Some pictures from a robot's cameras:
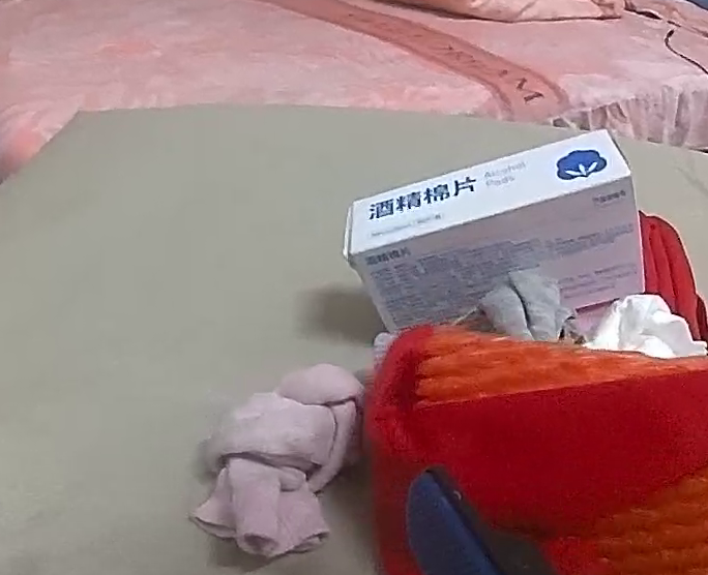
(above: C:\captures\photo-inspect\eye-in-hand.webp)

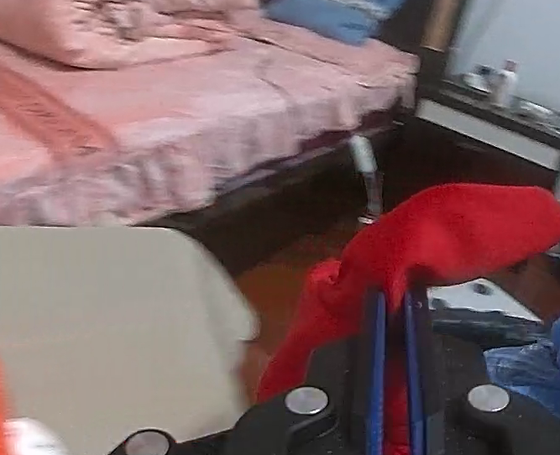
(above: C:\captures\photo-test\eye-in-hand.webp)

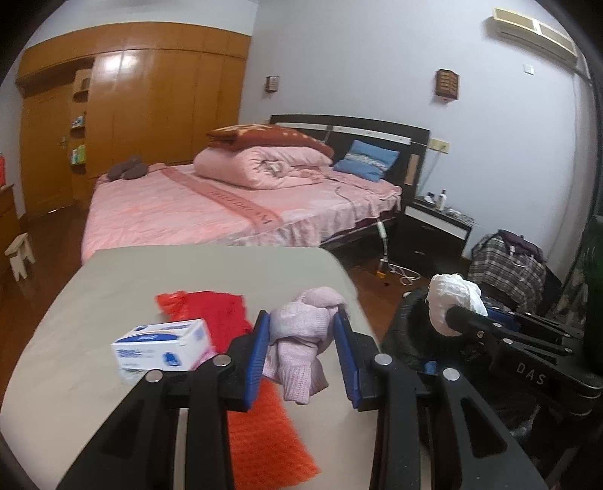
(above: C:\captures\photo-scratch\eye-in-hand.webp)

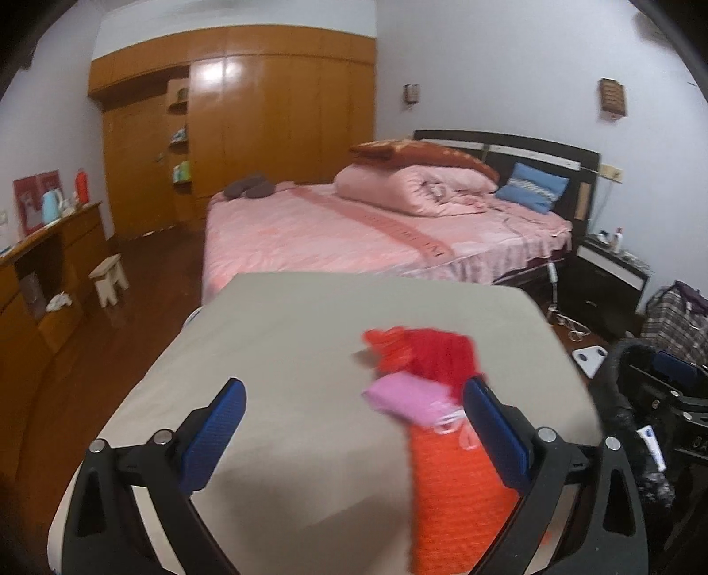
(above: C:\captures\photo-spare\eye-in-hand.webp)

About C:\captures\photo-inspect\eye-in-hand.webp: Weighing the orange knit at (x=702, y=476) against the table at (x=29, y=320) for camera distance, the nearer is the orange knit.
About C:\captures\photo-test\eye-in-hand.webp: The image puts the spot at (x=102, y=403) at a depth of 328 mm.
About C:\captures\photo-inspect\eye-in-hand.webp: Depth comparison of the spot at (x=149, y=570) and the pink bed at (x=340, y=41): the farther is the pink bed at (x=340, y=41).
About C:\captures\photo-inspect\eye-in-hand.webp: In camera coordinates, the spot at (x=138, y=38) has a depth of 898 mm.
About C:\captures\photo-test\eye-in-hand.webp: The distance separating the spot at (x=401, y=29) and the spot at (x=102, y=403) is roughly 1721 mm.
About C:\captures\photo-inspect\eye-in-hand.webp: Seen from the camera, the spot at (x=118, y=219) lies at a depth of 323 mm.
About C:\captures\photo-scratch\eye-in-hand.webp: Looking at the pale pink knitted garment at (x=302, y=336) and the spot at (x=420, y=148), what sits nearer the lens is the pale pink knitted garment at (x=302, y=336).
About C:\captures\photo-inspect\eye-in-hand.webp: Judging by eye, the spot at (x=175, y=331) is 251 mm from the camera.
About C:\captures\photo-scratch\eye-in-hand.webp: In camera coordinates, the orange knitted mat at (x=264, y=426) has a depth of 168 mm.
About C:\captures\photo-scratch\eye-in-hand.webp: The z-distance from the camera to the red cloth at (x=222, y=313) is 259 mm.
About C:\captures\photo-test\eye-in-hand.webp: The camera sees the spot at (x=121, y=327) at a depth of 394 mm.
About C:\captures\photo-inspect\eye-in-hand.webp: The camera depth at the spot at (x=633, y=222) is 206 mm.
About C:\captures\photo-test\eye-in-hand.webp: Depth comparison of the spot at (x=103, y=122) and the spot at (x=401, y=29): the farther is the spot at (x=401, y=29).
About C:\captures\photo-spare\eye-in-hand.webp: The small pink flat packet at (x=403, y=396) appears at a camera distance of 230 mm.
